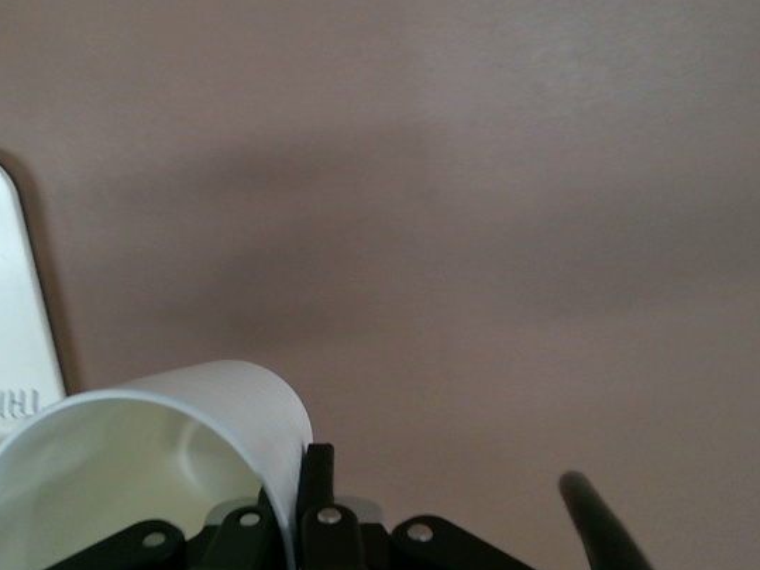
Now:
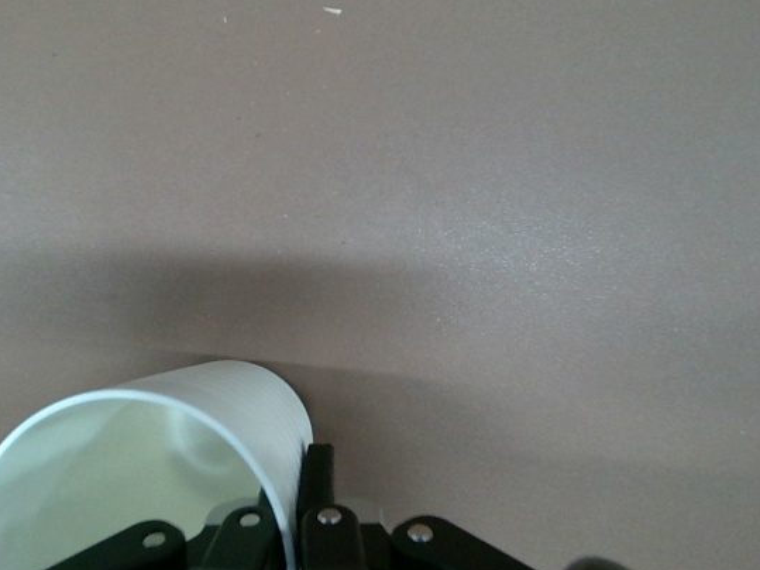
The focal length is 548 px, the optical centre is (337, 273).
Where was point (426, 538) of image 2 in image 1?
on the gripper
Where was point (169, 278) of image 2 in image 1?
[473, 167]
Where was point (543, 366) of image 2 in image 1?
[711, 152]
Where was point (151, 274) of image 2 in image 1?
[462, 167]
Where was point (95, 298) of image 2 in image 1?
[432, 191]
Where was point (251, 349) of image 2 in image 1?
[532, 193]
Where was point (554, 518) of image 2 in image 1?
[731, 236]
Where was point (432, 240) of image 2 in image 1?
[629, 97]
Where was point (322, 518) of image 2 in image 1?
on the gripper
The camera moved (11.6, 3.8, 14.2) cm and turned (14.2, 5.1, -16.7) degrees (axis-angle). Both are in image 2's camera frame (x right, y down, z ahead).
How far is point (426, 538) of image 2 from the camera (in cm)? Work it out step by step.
Match in image 1: it moves with the camera, so can't triangulate
Depth ≈ 10.6 cm
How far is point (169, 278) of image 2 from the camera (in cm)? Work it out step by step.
Match in image 1: (473, 167)
Lens distortion: small
Without the rotation = (473, 167) rotated by (-14.2, -5.1, 16.7) degrees = (426, 338)
Shift in x = 426 - 169 = 257 px
Pixels from centre = 426 - 337 = 89 px
Depth = (focal length × move right - pixels from centre × move ahead) / shift = (548 × 11.6 - 89 × 14.2) / 257 = (6356.8 - 1263.8) / 257 = 5093 / 257 = 19.8 cm
